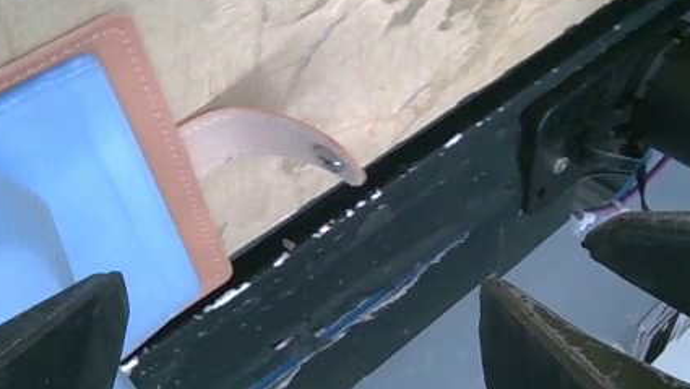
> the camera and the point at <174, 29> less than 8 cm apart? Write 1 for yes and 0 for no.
0
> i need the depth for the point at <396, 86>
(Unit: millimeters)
Maybe 252 mm.
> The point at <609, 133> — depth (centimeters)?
Estimated at 35.5 cm.
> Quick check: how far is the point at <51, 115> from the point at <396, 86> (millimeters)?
Estimated: 130 mm.
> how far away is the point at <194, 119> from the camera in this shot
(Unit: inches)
Roughly 7.7 in from the viewpoint.
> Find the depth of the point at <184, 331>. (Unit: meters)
The camera is 0.240 m from the point at <184, 331>.
